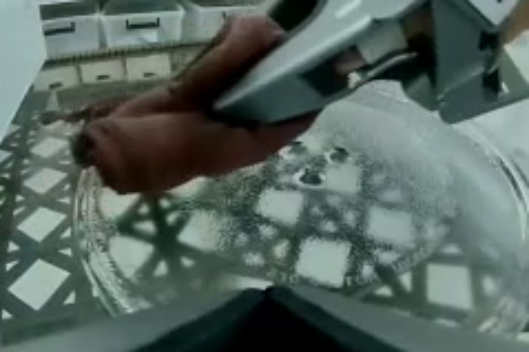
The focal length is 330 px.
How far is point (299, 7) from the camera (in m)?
0.19
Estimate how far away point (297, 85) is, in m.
0.15
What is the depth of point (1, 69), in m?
0.18
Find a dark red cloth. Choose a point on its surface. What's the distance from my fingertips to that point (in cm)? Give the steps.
Where the fingertips would meet: pixel (286, 283), depth: about 11.0 cm
Dark red cloth: pixel (158, 138), depth: about 15.4 cm
Ahead = object depth - fingertip depth = 15.4 - 11.0 = 4.4 cm
Right of the fingertips: about -5.8 cm
Down from the fingertips: about -4.9 cm
Distance = sqrt(ahead^2 + right^2 + down^2) = sqrt(4.4^2 + (-5.8)^2 + (-4.9)^2) = 8.8 cm
